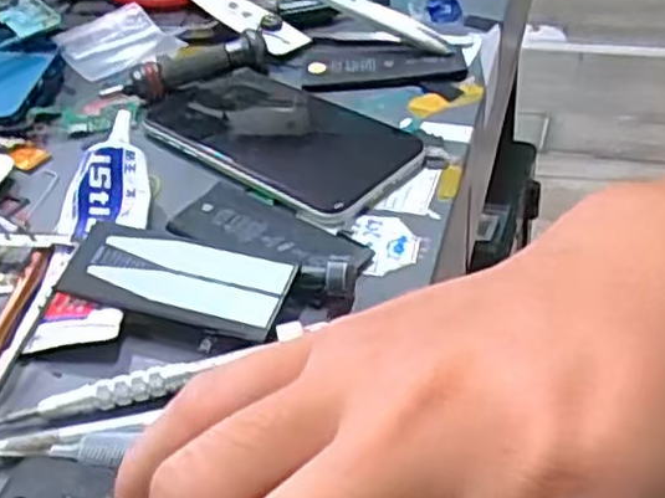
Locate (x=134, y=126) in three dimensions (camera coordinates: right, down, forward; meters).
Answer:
(-0.111, -0.069, 0.469)

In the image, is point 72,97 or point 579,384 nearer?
point 579,384

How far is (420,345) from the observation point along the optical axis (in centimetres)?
17.3

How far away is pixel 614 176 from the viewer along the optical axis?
168.1 cm

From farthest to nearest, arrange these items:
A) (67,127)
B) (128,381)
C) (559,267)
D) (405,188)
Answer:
1. (67,127)
2. (405,188)
3. (128,381)
4. (559,267)

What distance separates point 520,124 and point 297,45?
139.0 cm

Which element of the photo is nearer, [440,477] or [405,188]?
[440,477]

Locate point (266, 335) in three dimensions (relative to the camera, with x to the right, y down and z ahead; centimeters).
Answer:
(-2.5, 3.3, 31.7)

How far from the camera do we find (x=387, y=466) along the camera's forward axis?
6.05 inches

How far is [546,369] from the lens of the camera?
16.2 cm

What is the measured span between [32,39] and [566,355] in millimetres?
451

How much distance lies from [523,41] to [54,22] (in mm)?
1855

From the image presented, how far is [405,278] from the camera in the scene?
35.8 cm

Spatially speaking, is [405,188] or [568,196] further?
[568,196]

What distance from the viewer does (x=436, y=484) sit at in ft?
0.504

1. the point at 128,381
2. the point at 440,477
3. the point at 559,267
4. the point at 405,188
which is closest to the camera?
the point at 440,477

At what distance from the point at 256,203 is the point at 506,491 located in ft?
0.877

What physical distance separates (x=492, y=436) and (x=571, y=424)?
0.56 inches

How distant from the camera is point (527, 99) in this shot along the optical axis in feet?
6.279

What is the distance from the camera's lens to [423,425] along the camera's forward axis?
15.7 centimetres

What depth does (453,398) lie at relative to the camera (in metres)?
0.158

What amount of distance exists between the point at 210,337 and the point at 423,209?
127 millimetres

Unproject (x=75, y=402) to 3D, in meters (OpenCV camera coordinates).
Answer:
(-0.094, 0.056, 0.307)
